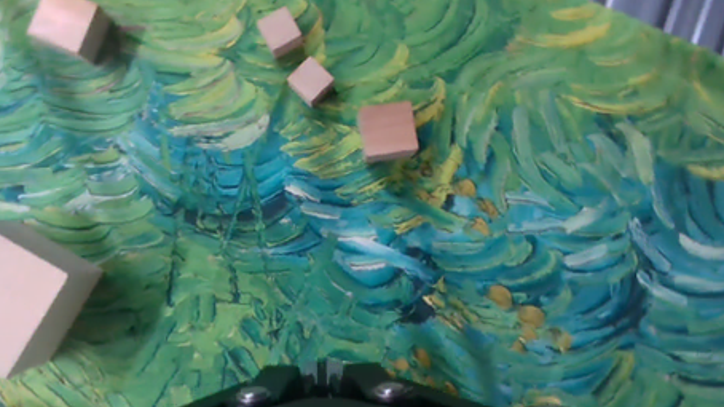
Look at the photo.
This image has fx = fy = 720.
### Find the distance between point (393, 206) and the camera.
Somewhere near 43.0 centimeters.

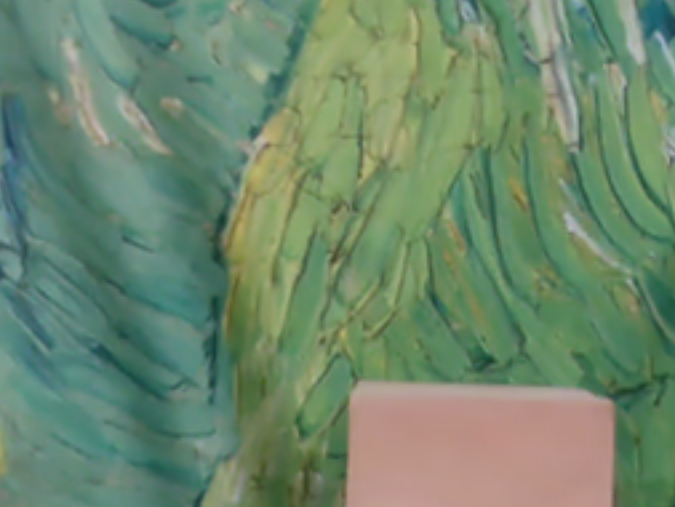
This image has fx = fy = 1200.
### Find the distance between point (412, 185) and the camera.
Somewhere near 33.2 centimeters.

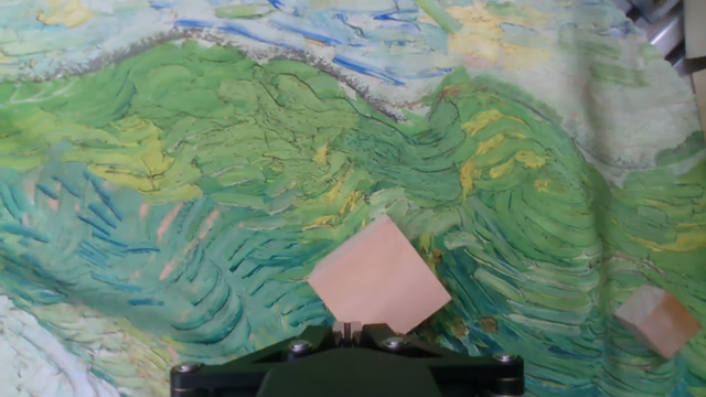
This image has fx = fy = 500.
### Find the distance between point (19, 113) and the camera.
Somewhere near 33.5 centimeters.

